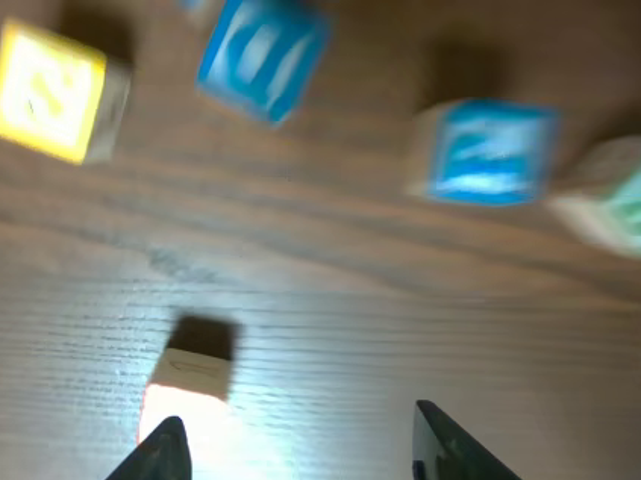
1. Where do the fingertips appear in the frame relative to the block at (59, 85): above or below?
below
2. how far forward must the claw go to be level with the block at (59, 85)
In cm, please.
~8.4 cm
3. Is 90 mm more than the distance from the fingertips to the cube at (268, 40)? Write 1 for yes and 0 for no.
0
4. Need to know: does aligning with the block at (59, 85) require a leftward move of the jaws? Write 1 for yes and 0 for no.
1
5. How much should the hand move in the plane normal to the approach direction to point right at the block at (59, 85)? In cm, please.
6.8 cm to the left; 6.1 cm up
